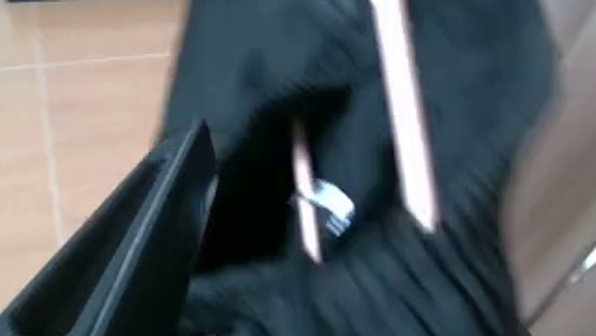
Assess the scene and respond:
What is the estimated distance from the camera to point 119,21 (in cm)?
174.3

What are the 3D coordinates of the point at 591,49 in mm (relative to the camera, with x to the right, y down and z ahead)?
(413, -168, 789)

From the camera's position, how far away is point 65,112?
1.521 metres

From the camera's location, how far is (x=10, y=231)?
1316 mm

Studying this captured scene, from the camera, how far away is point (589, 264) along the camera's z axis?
91.3cm

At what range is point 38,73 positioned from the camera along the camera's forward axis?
158.7cm

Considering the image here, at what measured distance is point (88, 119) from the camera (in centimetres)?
151.1

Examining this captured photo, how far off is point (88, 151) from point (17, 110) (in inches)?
8.13

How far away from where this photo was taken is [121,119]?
4.984 feet

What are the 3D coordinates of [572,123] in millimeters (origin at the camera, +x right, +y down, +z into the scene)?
(420, -68, 861)

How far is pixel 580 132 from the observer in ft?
2.787

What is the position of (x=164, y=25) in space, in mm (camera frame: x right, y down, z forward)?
(-362, -399, 1746)

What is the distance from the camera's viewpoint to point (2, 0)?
1.750m
